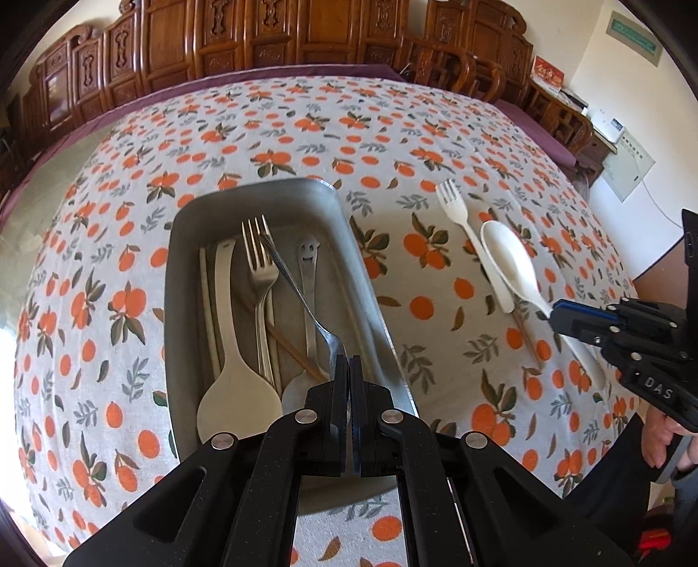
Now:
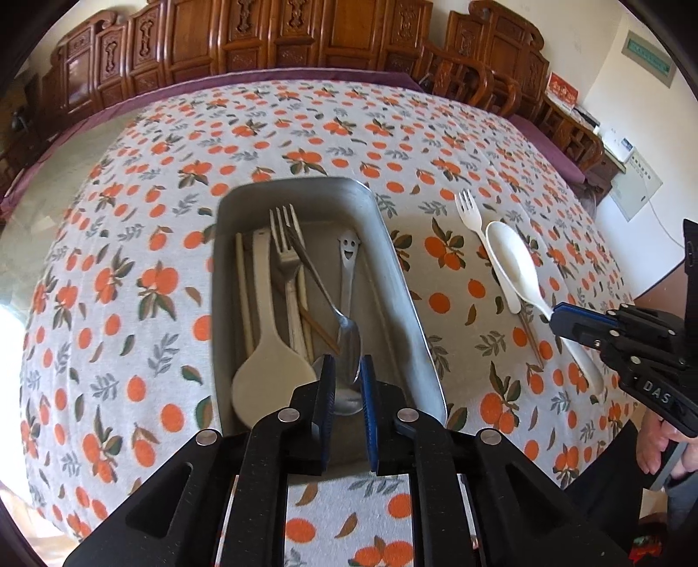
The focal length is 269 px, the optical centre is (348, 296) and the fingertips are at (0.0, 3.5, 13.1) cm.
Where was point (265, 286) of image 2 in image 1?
[226, 304]
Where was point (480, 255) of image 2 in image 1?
[467, 250]
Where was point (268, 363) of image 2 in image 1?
[233, 388]
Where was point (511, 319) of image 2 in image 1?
[504, 319]
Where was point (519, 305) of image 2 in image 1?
[512, 302]
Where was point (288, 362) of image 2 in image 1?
[252, 386]
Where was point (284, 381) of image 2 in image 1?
[249, 407]
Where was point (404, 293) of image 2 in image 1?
[371, 300]
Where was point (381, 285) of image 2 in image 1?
[352, 292]
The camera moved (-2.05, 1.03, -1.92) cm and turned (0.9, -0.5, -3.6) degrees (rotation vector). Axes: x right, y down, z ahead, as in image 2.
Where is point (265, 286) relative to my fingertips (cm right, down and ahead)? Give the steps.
Same point in image 1: (226, 304)
Lens distortion: too large to triangulate
Estimated depth ≈ 18.3 cm
Right of the camera ≈ -5.9 cm
Down from the camera ≈ -0.7 cm
Offset = (right, down, depth) - fingertips = (-5.9, -0.7, 18.3) - (0.0, 3.5, 13.1) = (-5.9, -4.2, 5.2) cm
Between the fingers? no
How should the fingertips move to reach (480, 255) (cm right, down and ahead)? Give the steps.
Same point in image 1: (467, 250)
Lens distortion: small
With the camera's turn undone = (467, 250) rotated by (-0.9, 0.5, 3.6) degrees = (472, 262)
Parallax in x = 472 - 480 = -8 px, too small to triangulate
Estimated depth ≈ 26.3 cm
Right of the camera ≈ 14.2 cm
Down from the camera ≈ -4.4 cm
Offset = (right, down, depth) - fingertips = (14.2, -4.4, 26.3) - (0.0, 3.5, 13.1) = (14.2, -7.9, 13.2) cm
Between the fingers? no
